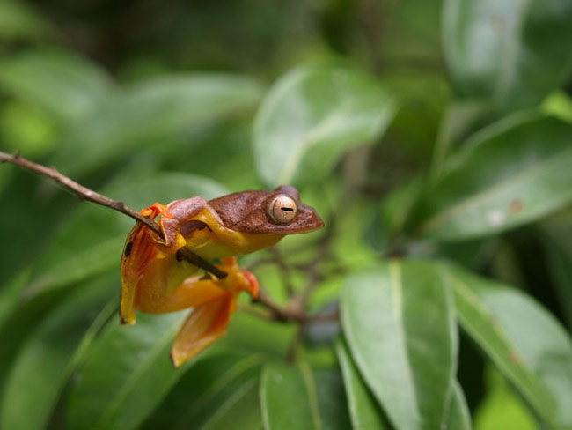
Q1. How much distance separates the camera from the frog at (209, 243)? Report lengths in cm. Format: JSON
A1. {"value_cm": 21.9}

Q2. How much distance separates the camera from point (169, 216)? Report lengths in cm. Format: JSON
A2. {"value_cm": 20.8}

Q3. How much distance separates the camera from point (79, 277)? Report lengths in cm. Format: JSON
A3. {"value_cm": 30.9}

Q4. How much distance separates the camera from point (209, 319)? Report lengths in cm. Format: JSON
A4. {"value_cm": 23.7}

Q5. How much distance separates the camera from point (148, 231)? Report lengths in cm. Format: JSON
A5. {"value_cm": 21.0}

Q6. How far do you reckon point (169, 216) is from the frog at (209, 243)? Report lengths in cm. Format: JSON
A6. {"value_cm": 1.5}

